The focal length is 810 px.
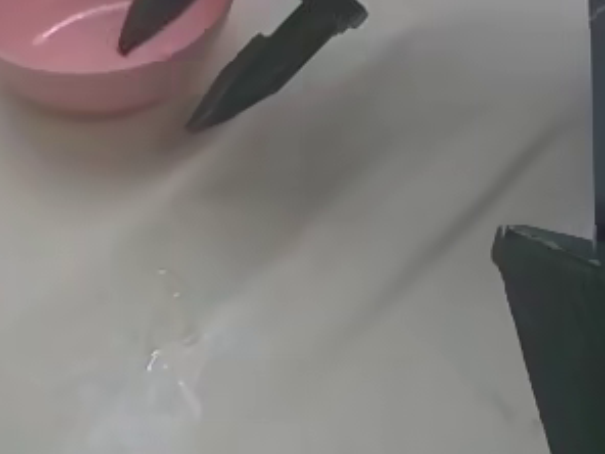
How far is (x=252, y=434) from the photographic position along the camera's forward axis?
29.7 centimetres

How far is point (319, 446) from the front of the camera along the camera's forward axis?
298mm

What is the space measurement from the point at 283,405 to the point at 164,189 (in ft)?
0.368

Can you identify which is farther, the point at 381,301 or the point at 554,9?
the point at 554,9

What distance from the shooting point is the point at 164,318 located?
1.049 ft

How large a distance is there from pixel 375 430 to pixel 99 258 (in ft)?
0.426

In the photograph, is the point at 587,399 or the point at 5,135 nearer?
the point at 587,399

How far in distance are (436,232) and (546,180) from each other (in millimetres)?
58

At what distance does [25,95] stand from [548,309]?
297 millimetres

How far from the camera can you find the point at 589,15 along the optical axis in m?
0.434

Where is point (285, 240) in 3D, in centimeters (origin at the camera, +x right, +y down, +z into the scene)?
(-0.9, 0.6, 34.6)

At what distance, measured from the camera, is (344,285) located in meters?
0.336

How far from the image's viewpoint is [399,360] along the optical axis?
31.9 centimetres

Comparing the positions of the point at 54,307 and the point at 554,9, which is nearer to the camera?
the point at 54,307

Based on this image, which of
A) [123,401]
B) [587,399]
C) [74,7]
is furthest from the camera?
[74,7]

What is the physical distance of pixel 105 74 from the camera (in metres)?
0.323

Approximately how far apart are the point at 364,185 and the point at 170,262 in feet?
0.308

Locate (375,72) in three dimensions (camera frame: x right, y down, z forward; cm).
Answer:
(3.4, -7.6, 40.4)

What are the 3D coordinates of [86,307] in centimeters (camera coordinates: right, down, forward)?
(-8.8, 3.3, 31.9)

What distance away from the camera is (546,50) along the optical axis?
1.374ft

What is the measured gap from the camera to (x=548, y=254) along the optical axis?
95mm

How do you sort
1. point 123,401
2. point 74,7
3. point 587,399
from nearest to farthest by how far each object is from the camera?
1. point 587,399
2. point 123,401
3. point 74,7

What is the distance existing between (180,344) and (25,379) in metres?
0.061
